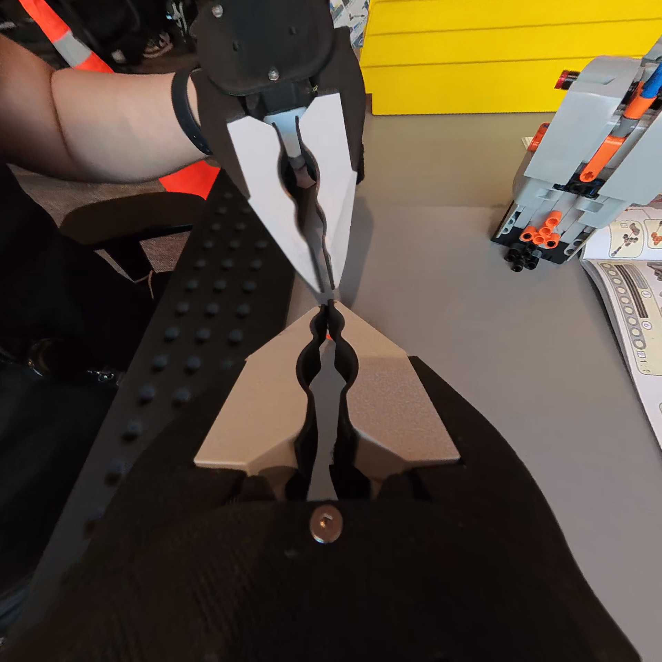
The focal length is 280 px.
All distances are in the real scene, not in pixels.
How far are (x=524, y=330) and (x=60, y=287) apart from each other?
33.8cm

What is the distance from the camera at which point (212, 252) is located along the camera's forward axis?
23.1cm

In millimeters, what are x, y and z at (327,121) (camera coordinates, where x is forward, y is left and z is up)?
(150, 2, 113)

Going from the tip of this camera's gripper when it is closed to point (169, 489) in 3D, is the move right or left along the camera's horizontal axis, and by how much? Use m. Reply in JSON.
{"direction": "left", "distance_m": 0.033}

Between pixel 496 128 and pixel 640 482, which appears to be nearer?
pixel 640 482

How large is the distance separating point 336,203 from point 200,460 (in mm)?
138

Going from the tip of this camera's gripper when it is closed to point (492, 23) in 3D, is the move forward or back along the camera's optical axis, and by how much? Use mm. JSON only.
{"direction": "forward", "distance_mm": 113}

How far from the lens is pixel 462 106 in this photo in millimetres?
333

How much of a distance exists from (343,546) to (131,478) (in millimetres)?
48

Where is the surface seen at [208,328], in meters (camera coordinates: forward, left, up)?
(0.195, 0.086, 0.002)

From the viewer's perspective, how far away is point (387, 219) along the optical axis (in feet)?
0.87

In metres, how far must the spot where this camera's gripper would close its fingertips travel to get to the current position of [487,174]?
0.26

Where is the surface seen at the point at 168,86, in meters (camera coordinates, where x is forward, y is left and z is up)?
(0.237, 0.139, 0.209)

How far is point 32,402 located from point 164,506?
0.629 ft

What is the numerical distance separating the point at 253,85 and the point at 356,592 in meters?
0.20

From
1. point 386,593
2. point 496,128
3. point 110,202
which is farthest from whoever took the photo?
point 110,202

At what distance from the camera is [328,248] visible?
0.16 meters

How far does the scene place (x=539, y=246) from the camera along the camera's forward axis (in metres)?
0.22

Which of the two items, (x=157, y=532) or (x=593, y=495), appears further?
(x=593, y=495)

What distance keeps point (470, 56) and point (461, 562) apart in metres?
0.42

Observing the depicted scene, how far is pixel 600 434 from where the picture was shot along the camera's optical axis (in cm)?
16.6

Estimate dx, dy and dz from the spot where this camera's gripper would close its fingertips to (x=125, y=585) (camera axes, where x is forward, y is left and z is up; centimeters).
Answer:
(-11.0, 3.0, -5.3)

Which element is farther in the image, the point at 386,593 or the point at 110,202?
the point at 110,202

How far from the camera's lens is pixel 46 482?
0.18 metres

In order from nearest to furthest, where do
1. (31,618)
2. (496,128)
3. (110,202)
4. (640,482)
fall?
(31,618)
(640,482)
(496,128)
(110,202)

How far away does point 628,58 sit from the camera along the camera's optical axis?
5.38 inches

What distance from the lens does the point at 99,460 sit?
0.520 feet
